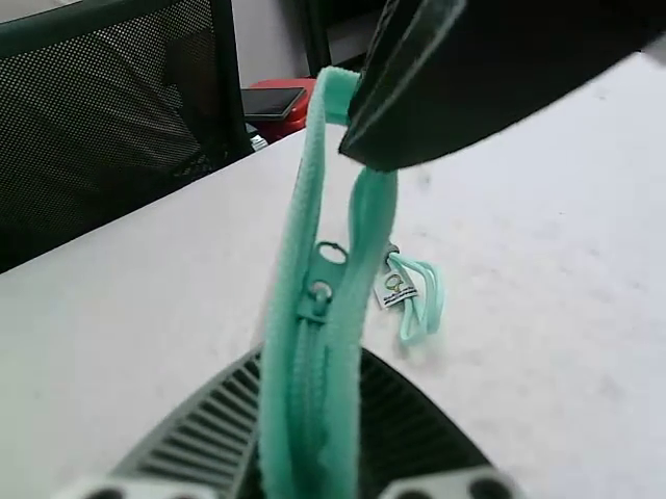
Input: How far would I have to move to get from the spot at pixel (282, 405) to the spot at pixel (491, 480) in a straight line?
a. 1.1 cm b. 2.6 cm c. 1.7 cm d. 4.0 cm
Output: d
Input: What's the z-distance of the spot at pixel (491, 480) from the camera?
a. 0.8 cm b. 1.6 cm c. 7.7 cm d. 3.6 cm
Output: c
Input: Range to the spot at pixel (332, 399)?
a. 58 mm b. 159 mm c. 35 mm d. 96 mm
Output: d
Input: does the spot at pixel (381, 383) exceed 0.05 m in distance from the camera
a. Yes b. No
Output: a
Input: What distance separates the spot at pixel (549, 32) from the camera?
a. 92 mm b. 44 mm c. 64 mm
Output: c
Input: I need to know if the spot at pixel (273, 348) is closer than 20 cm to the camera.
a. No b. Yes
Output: b
